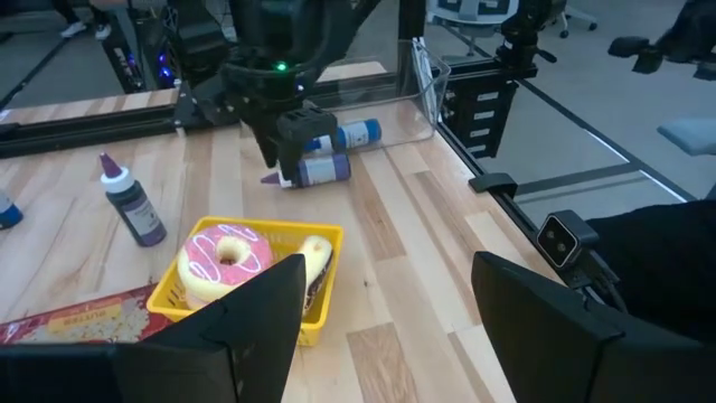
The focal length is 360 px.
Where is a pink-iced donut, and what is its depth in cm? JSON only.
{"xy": [225, 253], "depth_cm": 34.2}
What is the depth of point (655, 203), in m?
1.710
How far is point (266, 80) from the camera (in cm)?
34.3
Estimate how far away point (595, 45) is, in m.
3.325
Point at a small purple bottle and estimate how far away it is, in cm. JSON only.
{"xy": [130, 202], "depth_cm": 38.8}
